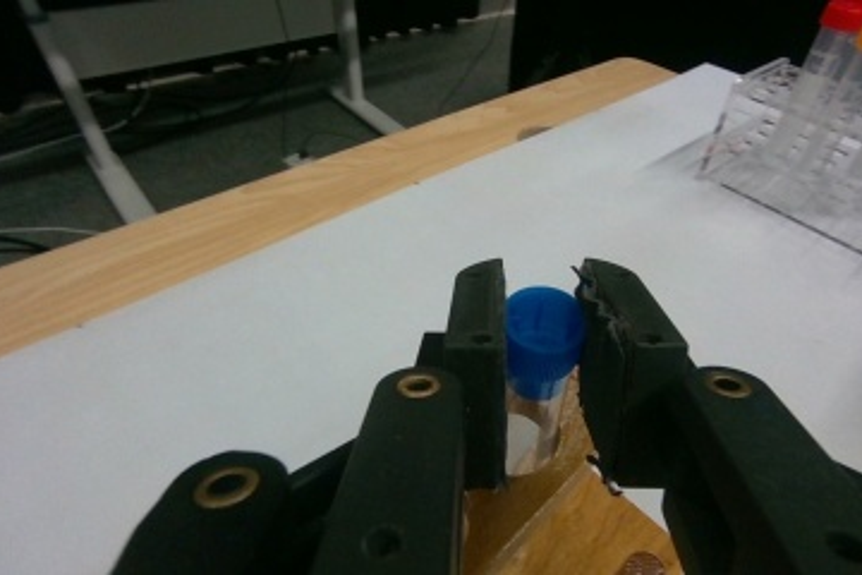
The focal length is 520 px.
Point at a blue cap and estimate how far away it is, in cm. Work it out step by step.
Location: (544, 312)
Edges: (544, 288), (544, 398)
Size in pixels = 398 - 288 = 110 px
Real size ≈ 1.9 cm
Depth = focal length × real size / size in pixels = 520 × 1.9 / 110 = 9.0 cm
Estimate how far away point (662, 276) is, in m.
0.300
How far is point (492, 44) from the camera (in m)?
2.350
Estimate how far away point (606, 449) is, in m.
0.078
